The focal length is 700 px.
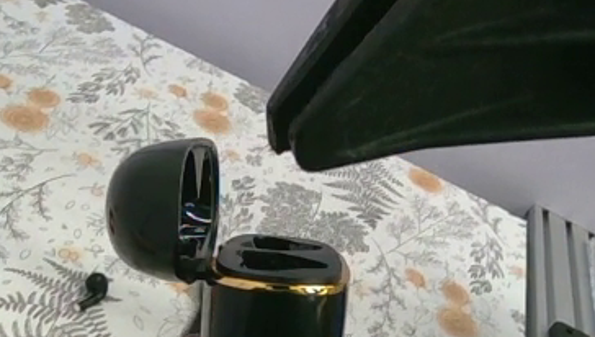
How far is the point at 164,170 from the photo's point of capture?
119 mm

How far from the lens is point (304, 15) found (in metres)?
0.789

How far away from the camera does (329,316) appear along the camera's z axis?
10.3 centimetres

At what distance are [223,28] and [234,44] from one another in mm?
22

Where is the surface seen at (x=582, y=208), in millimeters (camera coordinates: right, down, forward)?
(325, 47, 810)

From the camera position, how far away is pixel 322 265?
0.369 ft

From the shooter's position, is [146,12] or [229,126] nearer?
[229,126]

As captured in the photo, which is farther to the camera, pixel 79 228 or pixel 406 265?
pixel 406 265

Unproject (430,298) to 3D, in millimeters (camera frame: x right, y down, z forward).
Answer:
(115, 113, 603)

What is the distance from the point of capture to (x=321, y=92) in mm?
149

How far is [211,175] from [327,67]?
4.2 cm

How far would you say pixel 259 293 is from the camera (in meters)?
0.099

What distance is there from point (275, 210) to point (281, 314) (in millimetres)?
524

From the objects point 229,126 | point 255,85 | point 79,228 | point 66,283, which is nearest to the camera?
point 66,283

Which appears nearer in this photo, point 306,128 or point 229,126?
point 306,128

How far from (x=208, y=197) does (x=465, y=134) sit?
0.208ft

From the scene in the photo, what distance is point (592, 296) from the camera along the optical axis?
27.60 inches

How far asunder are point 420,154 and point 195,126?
278 mm

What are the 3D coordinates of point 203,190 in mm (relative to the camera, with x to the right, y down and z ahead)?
(-17, 4, 130)

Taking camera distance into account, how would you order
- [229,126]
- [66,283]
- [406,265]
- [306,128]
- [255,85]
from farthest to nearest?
[255,85], [229,126], [406,265], [66,283], [306,128]

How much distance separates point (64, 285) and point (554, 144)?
55.5cm

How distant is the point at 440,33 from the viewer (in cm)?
14.6

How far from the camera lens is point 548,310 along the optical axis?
25.69 inches
